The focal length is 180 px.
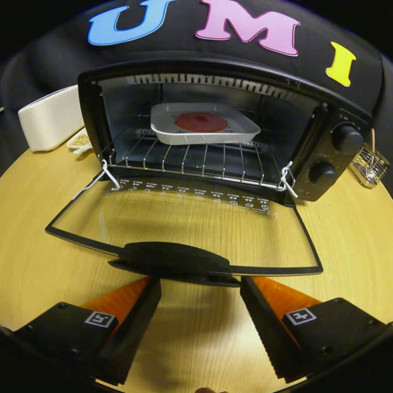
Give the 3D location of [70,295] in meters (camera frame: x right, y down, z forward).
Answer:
(-0.149, 0.130, 0.135)

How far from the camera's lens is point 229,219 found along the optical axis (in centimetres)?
22.6

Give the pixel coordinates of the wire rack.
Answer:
(186, 161)

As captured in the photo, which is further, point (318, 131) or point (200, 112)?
point (200, 112)

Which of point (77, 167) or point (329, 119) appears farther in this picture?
point (77, 167)

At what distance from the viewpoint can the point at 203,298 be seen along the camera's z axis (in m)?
0.154

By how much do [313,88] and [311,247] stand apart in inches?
8.85

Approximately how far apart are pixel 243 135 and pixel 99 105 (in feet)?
0.633

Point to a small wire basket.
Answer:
[369,163]

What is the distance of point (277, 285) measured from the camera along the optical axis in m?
0.110

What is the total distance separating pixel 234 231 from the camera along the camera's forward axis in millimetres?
215

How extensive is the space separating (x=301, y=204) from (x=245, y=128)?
163 mm

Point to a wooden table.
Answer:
(12,256)

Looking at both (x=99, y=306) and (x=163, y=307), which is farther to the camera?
(x=163, y=307)

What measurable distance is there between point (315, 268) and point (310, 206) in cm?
12.2

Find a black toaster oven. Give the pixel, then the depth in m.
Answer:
(328, 147), 0.160 m

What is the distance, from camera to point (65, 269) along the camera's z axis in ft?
0.520

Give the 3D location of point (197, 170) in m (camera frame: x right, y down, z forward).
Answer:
(0.002, -0.040, 0.240)

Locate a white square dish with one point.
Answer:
(205, 129)

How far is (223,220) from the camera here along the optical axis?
0.225 m

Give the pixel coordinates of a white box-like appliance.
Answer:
(50, 117)

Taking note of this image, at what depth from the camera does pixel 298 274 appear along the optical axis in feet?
0.567

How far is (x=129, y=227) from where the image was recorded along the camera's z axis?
0.209 m
